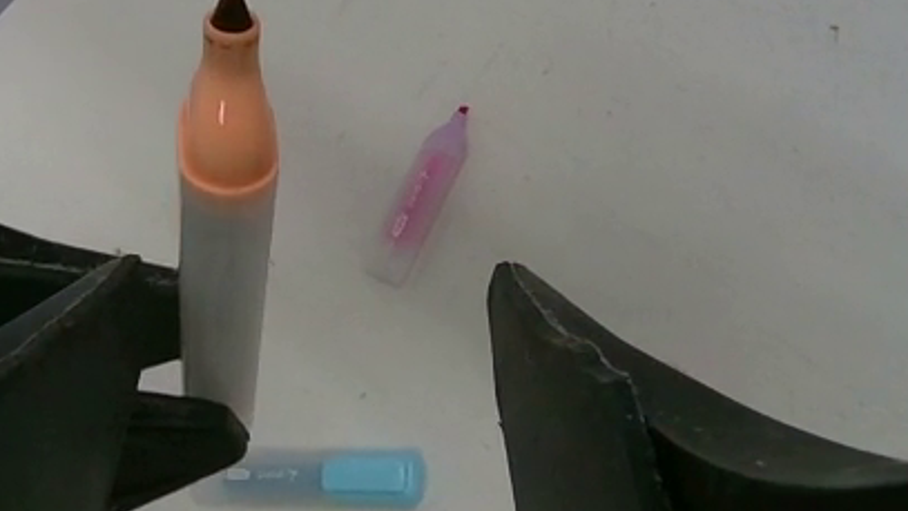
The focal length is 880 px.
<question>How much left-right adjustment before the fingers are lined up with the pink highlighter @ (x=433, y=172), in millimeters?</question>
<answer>Just about 47 mm right.</answer>
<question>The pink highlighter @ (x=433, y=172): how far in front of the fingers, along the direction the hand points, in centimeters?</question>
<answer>Still 21.5 cm.</answer>
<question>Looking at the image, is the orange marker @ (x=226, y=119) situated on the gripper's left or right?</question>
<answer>I'd say left.</answer>
